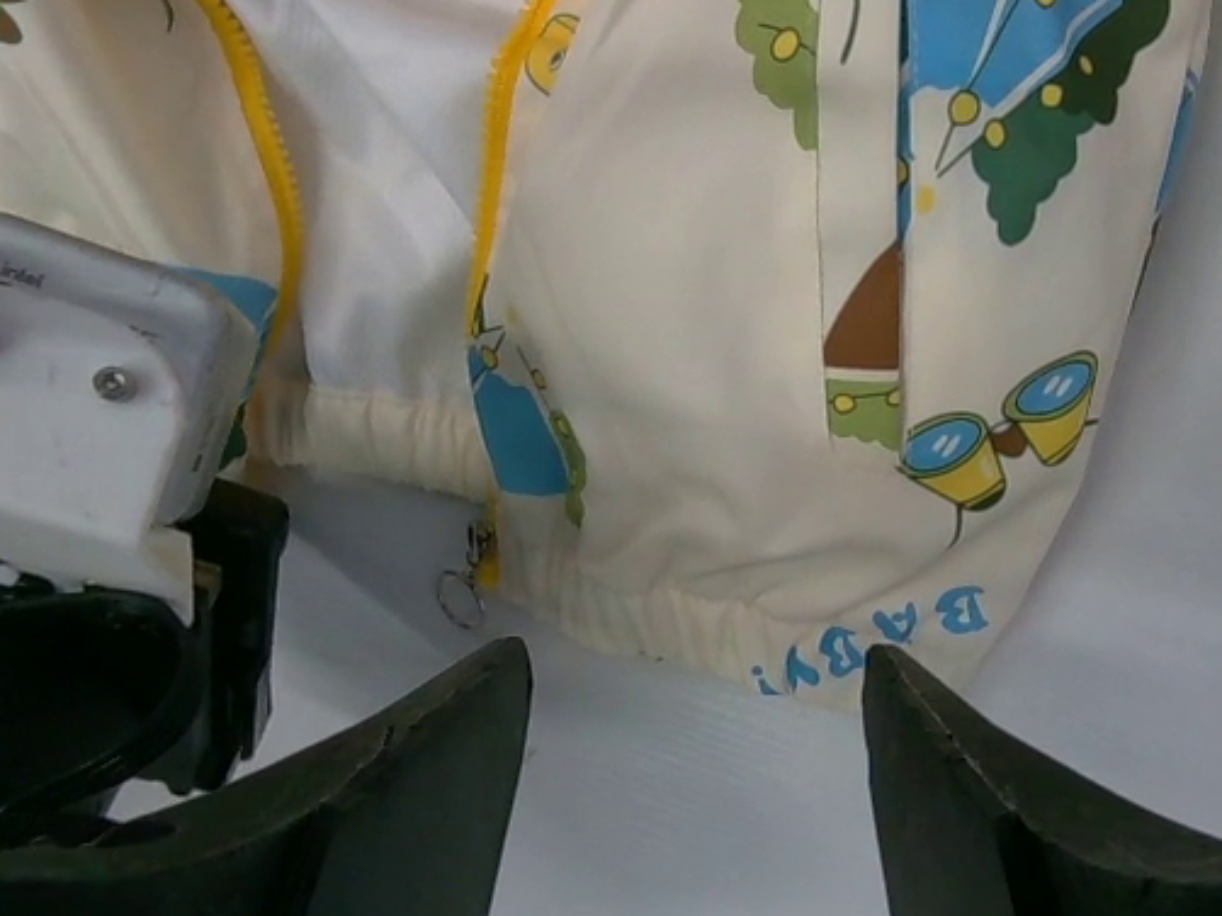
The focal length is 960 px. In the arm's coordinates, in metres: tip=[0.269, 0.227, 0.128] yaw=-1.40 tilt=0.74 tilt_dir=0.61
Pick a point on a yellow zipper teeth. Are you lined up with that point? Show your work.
Yellow zipper teeth: at (229, 30)
Where the gripper would land if lowered vertically: (820, 565)
Offset right in the image ≈ -0.164 m
Offset up in the image ≈ 0.130 m
Image right, in the arm's axes = (cos(yaw), sin(yaw)) = (cos(-1.40), sin(-1.40)) = (0.170, -0.985)
Image up, in the arm's axes = (-sin(yaw), cos(yaw)) = (0.985, 0.170)
Move = offset right × image right + offset up × image up = -0.164 × (0.170, -0.985) + 0.130 × (0.985, 0.170) = (0.100, 0.184) m
New position = tip + move = (0.269, 0.227) + (0.100, 0.184) = (0.369, 0.411) m
Length of the move = √(0.100² + 0.184²) = 0.209 m
Lined up (within 0.02 m)? 0.209 ≥ 0.02, so no
